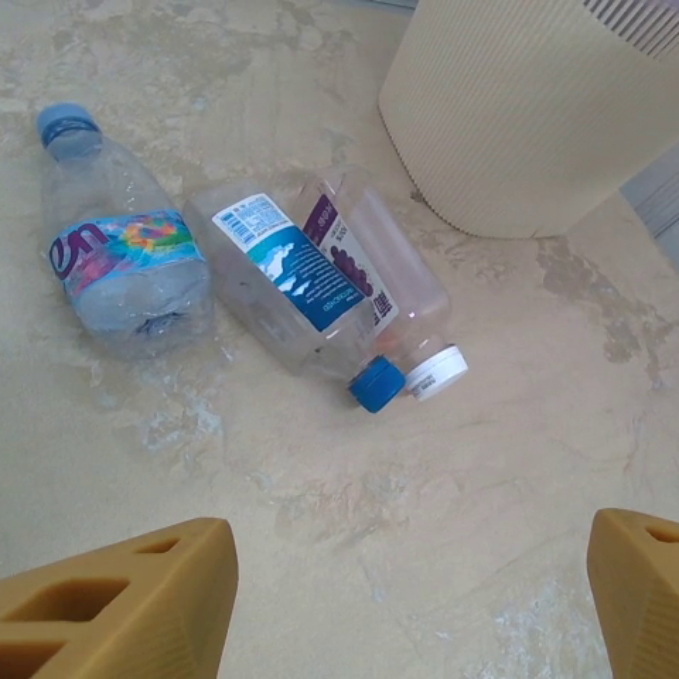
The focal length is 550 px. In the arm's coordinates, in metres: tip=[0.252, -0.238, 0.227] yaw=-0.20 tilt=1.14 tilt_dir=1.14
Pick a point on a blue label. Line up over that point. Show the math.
Blue label: pixel (296, 283)
Where the gripper would land: (188, 656)
Offset right in the image: about 0.007 m
Offset up in the image: about 0.177 m
Image right, in the arm's axes = (cos(yaw), sin(yaw)) = (cos(-0.20), sin(-0.20)) = (0.980, -0.199)
Image up, in the arm's axes = (-sin(yaw), cos(yaw)) = (0.199, 0.980)
Move = offset right * image right + offset up * image up = 0.007 * (0.980, -0.199) + 0.177 * (0.199, 0.980) = (0.042, 0.172) m
Target = tip + move = (0.252, -0.238) + (0.042, 0.172) = (0.294, -0.066) m
Length of the move = sqrt(0.042^2 + 0.172^2) = 0.177 m
Already lined up (within 0.02 m)? 0.177 >= 0.02, so no
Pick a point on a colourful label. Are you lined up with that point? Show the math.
Colourful label: pixel (119, 262)
Where the gripper would land: (188, 656)
Offset right in the image: about -0.080 m
Offset up in the image: about 0.159 m
Image right, in the arm's axes = (cos(yaw), sin(yaw)) = (cos(-0.20), sin(-0.20)) = (0.980, -0.199)
Image up, in the arm's axes = (-sin(yaw), cos(yaw)) = (0.199, 0.980)
Move = offset right * image right + offset up * image up = -0.080 * (0.980, -0.199) + 0.159 * (0.199, 0.980) = (-0.047, 0.172) m
Target = tip + move = (0.252, -0.238) + (-0.047, 0.172) = (0.205, -0.066) m
Length of the move = sqrt((-0.047)^2 + 0.172^2) = 0.178 m
Lined up (within 0.02 m)? 0.178 >= 0.02, so no
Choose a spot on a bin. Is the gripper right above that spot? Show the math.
Bin: pixel (522, 128)
Where the gripper would land: (188, 656)
Offset right in the image: about 0.136 m
Offset up in the image: about 0.332 m
Image right, in the arm's axes = (cos(yaw), sin(yaw)) = (cos(-0.20), sin(-0.20)) = (0.980, -0.199)
Image up, in the arm's axes = (-sin(yaw), cos(yaw)) = (0.199, 0.980)
Move = offset right * image right + offset up * image up = 0.136 * (0.980, -0.199) + 0.332 * (0.199, 0.980) = (0.199, 0.298) m
Target = tip + move = (0.252, -0.238) + (0.199, 0.298) = (0.451, 0.060) m
Length of the move = sqrt(0.199^2 + 0.298^2) = 0.358 m
Lined up (within 0.02 m)? 0.358 >= 0.02, so no
